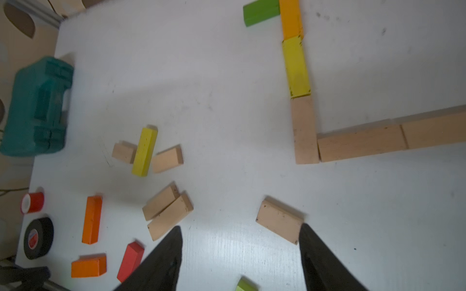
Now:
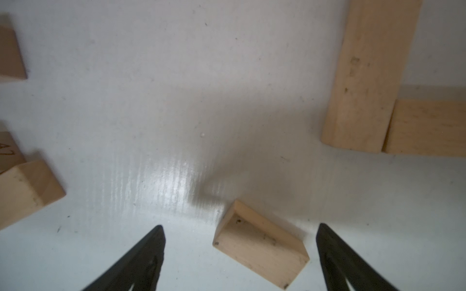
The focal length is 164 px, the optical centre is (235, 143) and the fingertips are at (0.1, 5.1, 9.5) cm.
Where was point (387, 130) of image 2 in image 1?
[318, 152]
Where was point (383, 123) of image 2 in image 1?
[315, 150]
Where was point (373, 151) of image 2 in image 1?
[316, 162]
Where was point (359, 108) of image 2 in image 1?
[302, 146]
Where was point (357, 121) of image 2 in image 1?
[304, 151]
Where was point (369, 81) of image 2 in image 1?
[303, 135]
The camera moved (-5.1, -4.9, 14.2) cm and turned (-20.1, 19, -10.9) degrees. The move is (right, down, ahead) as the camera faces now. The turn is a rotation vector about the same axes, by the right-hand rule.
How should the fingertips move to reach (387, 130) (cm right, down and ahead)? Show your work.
Same point in image 1: (318, 152)
Lens distortion: small
Without the rotation = (318, 152) rotated by (20.1, -19, 10.9) degrees = (261, 105)
Shift in x = 261 - 387 = -126 px
Pixels from centre = 261 - 235 = 26 px
Depth = (focal length * move right - pixels from centre * move ahead) / shift = (164 * (-5.1) - 26 * 14.2) / (-126) = (-836.4 - 369.2) / (-126) = -1205.6 / (-126) = 9.6 cm
Right of the camera = (x - centre x) * depth / focal length = (387 - 235) * 9.6 / 164 = 8.9 cm
Down from the camera = (y - centre y) * depth / focal length = (130 - 143) * 9.6 / 164 = -0.8 cm
From the fingertips = (right, down, depth) - fingertips = (8.9, -0.8, 9.6) - (0.1, 5.1, 9.5) = (8.8, -5.9, 0.1) cm
Between the fingers? no
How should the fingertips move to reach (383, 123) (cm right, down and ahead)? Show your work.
Same point in image 1: (315, 150)
Lens distortion: small
Without the rotation = (315, 150) rotated by (20.1, -19, 10.9) degrees = (259, 102)
Shift in x = 259 - 383 = -124 px
Pixels from centre = 259 - 235 = 24 px
Depth = (focal length * move right - pixels from centre * move ahead) / shift = (164 * (-5.1) - 24 * 14.2) / (-124) = (-836.4 - 340.8) / (-124) = -1177.2 / (-124) = 9.5 cm
Right of the camera = (x - centre x) * depth / focal length = (383 - 235) * 9.5 / 164 = 8.6 cm
Down from the camera = (y - centre y) * depth / focal length = (123 - 143) * 9.5 / 164 = -1.2 cm
From the fingertips = (right, down, depth) - fingertips = (8.6, -1.2, 9.5) - (0.1, 5.1, 9.5) = (8.5, -6.3, 0.0) cm
Between the fingers? no
